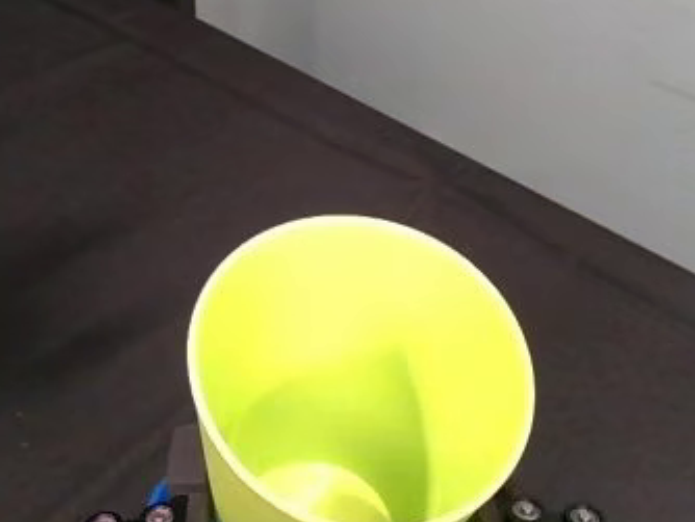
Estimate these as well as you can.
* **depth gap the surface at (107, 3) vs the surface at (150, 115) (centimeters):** 10.1
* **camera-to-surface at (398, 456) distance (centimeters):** 18.7
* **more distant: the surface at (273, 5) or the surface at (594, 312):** surface at (273, 5)
